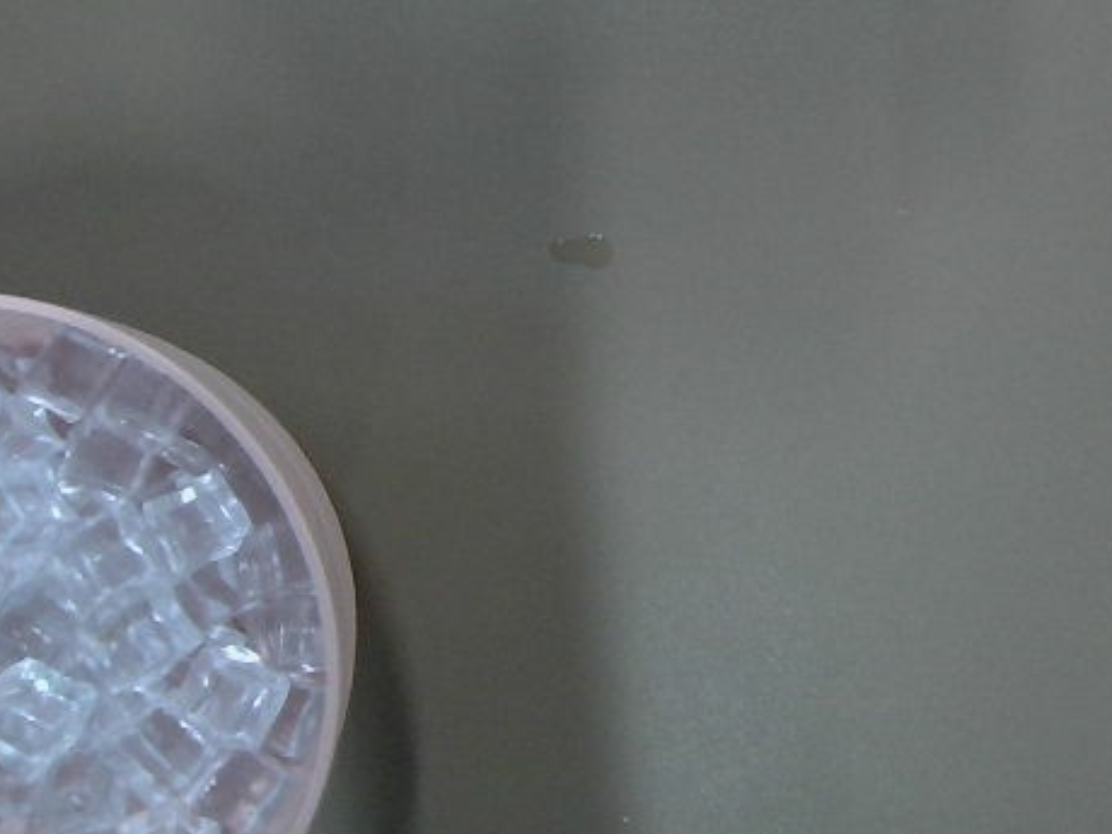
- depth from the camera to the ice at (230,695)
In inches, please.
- 13.2 inches.
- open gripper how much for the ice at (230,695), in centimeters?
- 3.0 centimeters.
